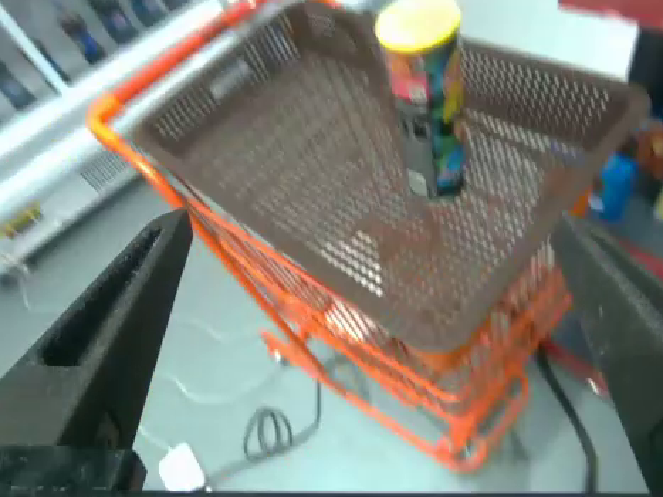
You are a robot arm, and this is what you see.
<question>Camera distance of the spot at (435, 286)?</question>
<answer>That's 0.483 metres.</answer>
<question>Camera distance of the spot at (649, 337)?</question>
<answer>That's 0.079 metres.</answer>
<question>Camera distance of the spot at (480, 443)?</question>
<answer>That's 1.050 metres.</answer>
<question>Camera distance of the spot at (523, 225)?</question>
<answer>That's 0.493 metres.</answer>
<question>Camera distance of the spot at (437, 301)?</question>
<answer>That's 0.473 metres.</answer>
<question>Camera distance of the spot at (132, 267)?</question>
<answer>That's 0.096 metres.</answer>
